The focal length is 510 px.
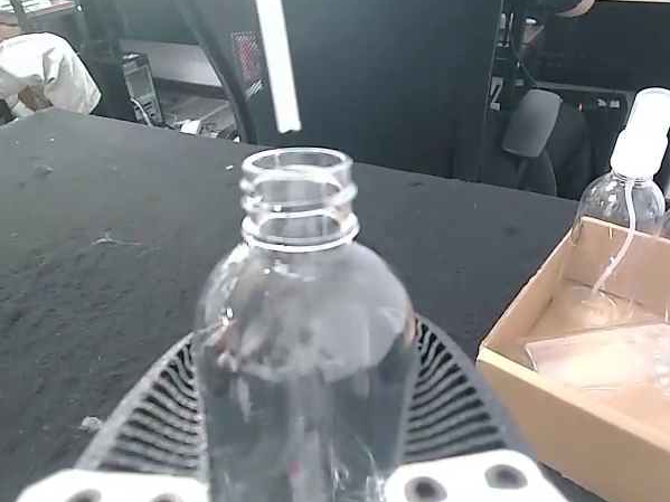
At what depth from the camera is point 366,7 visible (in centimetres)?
66.3

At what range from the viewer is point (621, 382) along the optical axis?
286 millimetres

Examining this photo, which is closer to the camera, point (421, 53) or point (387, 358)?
point (387, 358)

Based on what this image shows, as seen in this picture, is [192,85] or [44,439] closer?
[44,439]

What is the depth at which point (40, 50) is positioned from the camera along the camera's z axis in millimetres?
1833

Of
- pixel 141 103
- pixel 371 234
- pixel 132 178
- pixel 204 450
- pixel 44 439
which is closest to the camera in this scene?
pixel 204 450

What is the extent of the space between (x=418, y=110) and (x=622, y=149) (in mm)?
512

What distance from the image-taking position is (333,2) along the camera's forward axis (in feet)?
2.224

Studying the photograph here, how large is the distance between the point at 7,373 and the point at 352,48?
1.927 ft

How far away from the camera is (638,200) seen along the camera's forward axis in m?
0.273

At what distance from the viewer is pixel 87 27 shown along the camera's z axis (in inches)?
93.61

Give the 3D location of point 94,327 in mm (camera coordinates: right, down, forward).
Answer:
(-165, 52, 351)

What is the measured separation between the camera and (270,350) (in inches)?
4.50

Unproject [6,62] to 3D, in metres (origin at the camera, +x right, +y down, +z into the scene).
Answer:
(-1.135, -0.653, 1.738)

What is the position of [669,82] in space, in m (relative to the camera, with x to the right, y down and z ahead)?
(0.843, -0.426, 1.276)

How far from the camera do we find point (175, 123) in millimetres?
2815

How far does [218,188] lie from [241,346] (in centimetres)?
40.5

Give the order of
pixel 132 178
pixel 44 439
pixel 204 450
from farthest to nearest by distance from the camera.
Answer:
pixel 132 178 → pixel 44 439 → pixel 204 450

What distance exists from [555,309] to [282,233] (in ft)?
0.879

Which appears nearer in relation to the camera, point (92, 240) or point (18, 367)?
point (18, 367)

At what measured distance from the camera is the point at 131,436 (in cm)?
10.8

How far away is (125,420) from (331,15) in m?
0.686

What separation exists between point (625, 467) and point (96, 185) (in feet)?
1.656
